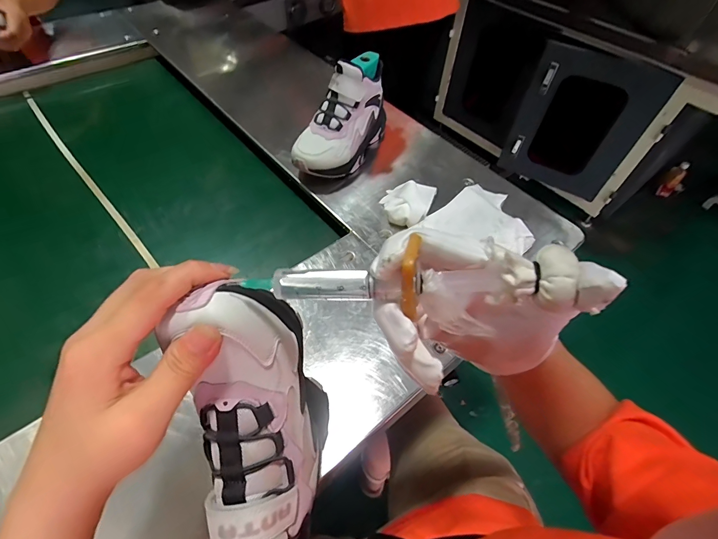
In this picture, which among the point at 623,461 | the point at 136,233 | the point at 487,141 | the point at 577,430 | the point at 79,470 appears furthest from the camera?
the point at 487,141

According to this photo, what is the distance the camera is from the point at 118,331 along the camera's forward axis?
0.604ft

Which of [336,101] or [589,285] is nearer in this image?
[589,285]

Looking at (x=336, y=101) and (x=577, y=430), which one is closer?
(x=577, y=430)

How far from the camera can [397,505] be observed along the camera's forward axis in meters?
0.562

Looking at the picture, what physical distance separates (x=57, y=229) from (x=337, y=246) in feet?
2.381

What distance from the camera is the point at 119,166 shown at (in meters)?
0.700

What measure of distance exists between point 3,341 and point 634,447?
0.790m

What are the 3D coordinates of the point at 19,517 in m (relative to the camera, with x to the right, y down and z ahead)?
(-0.164, 0.120, 0.175)

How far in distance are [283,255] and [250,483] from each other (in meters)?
0.375

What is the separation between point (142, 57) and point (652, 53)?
1598 mm

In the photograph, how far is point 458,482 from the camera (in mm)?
515

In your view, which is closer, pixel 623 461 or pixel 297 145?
pixel 623 461

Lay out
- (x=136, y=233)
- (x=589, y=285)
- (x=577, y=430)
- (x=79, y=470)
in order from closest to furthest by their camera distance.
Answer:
(x=589, y=285) < (x=79, y=470) < (x=577, y=430) < (x=136, y=233)

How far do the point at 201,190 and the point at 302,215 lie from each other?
0.619 feet

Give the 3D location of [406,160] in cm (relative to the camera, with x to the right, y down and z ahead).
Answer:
(8.7, -19.6, 65.7)

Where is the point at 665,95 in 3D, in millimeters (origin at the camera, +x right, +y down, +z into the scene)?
(1079, -610, 1276)

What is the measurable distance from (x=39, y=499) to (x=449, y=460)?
529 mm

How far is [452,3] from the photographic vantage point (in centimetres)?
99.8

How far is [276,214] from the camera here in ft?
1.989

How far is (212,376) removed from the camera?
226 millimetres

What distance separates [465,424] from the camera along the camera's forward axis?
67.1 centimetres

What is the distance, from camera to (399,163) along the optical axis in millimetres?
657
